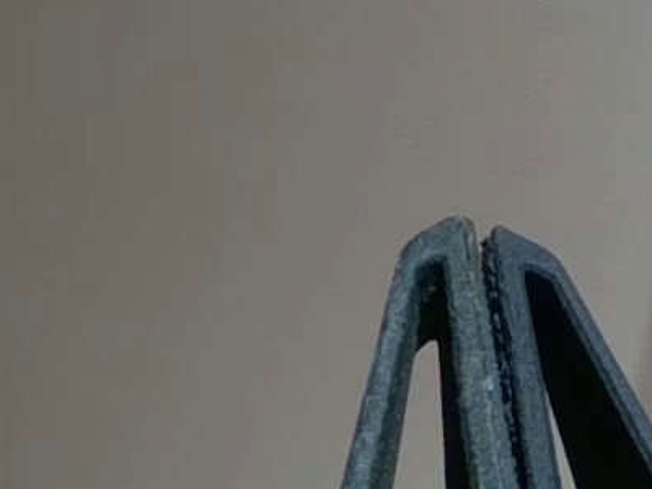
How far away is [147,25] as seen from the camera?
0.443 metres

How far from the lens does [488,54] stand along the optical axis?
1.489 feet

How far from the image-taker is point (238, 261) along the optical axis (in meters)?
0.519

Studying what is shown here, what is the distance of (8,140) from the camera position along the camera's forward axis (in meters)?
0.475

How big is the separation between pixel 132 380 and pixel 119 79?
0.178m

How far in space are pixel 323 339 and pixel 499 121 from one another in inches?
5.97

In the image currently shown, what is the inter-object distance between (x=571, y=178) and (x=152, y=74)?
19.6cm

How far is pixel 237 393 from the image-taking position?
1.879 ft

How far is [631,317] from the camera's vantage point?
54.5cm

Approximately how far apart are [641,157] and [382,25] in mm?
140

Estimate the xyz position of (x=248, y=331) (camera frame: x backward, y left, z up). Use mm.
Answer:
(-545, 39, -46)

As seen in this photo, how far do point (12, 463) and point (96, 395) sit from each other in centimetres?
7.6

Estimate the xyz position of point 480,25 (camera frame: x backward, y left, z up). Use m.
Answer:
(-0.446, -0.065, 0.091)

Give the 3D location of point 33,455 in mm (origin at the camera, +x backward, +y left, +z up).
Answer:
(-597, 164, -120)

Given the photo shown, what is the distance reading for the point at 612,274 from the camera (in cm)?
52.9

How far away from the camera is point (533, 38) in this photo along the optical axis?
45.0 centimetres

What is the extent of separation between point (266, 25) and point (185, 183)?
88 mm

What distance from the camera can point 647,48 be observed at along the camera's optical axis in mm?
454
